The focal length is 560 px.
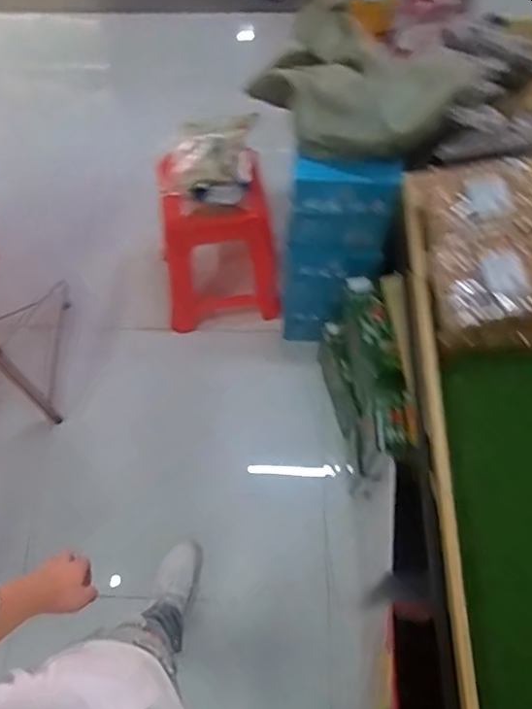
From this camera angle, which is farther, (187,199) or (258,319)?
(258,319)

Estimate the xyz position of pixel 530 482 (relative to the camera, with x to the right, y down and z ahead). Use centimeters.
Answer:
(47.1, 22.8, 100.9)

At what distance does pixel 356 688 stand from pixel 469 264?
100.0 cm

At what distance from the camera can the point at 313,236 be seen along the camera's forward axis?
1.357 metres

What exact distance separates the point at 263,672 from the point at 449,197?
118.9 cm

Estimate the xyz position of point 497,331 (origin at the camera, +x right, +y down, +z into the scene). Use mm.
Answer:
(381, -37, 944)

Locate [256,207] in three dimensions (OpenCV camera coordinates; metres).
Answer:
(-0.026, -0.388, 1.504)

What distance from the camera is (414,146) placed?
116.8cm

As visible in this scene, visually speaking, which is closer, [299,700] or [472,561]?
[472,561]

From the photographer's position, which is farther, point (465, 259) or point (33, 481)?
point (33, 481)

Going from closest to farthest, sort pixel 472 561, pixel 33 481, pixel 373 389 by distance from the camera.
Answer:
pixel 472 561 < pixel 373 389 < pixel 33 481

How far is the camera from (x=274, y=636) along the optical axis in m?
1.408

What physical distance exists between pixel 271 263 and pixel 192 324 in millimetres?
318

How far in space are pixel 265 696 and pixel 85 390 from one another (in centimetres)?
98.4

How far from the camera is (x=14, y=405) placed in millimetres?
1616

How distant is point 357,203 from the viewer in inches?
48.03

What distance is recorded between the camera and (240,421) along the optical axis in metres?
1.759

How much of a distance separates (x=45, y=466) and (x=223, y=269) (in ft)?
2.848

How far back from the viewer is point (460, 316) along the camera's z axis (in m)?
0.953

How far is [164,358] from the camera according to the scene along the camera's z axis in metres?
1.735

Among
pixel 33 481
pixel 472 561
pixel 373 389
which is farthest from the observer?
pixel 33 481

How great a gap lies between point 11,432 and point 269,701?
101.6 cm

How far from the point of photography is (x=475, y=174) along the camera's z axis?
3.508ft
